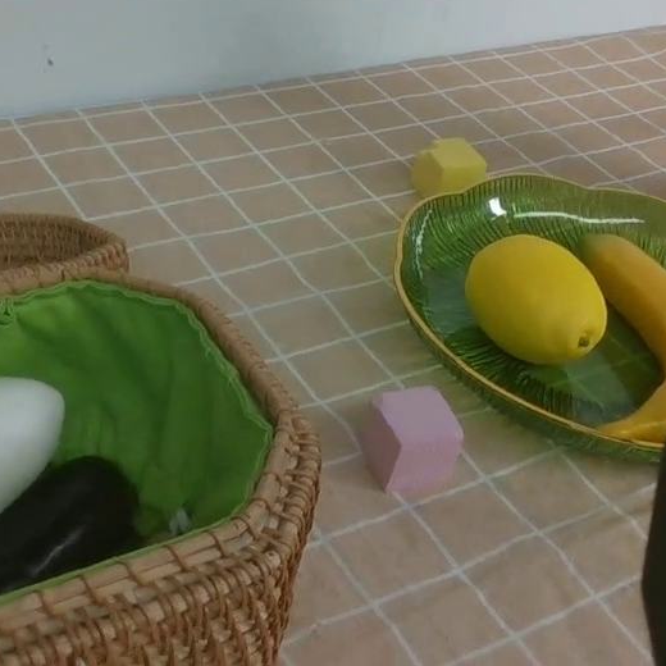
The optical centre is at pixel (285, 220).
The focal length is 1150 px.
Operator: What are the coordinates, in inches, of the lemon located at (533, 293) in a camera-centered frame with axes x forward, y right, z up?
Robot: (24.6, 5.2, -1.6)
Operator: Output the position of the eggplant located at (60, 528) relative to the camera: x, y, z in inches, axes x forward, y right, z up.
Robot: (17.4, -3.4, -4.6)
